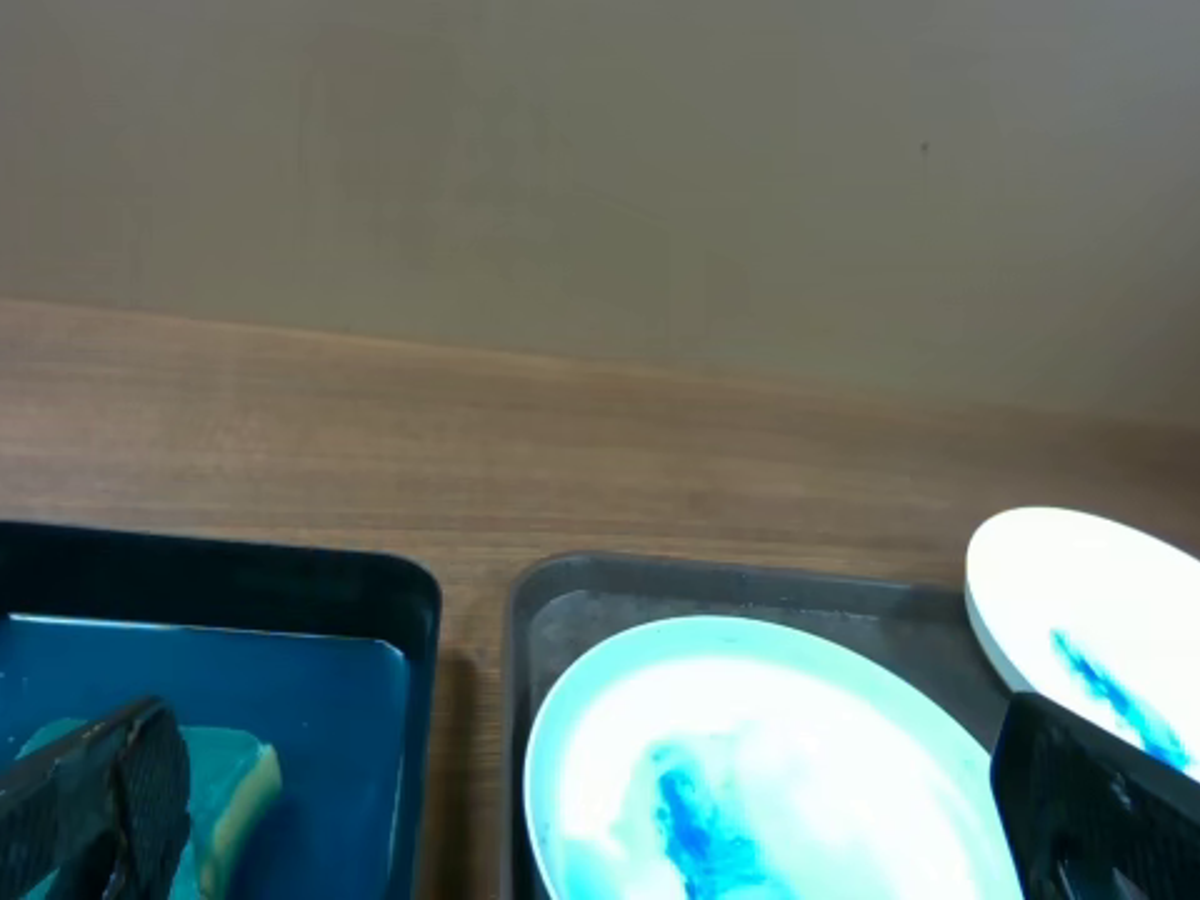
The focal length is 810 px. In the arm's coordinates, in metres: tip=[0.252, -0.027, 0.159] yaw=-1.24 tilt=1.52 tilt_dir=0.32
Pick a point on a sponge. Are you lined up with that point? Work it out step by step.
Sponge: at (238, 776)
Spot straight below the gripper: below the image
Gap right in the image ≈ -0.078 m
Gap up in the image ≈ 0.092 m
Image right, in the arm's axes = (cos(yaw), sin(yaw)) = (cos(-1.24), sin(-1.24)) = (0.325, -0.946)
Image up, in the arm's axes = (-sin(yaw), cos(yaw)) = (0.946, 0.325)
Move = gap right × image right + gap up × image up = -0.078 × (0.325, -0.946) + 0.092 × (0.946, 0.325) = (0.062, 0.104) m
Target = tip + move = (0.252, -0.027) + (0.062, 0.104) = (0.314, 0.077) m
Distance to move = √(0.062² + 0.104²) = 0.121 m
Lined up (within 0.02 m)? 0.121 ≥ 0.02, so no
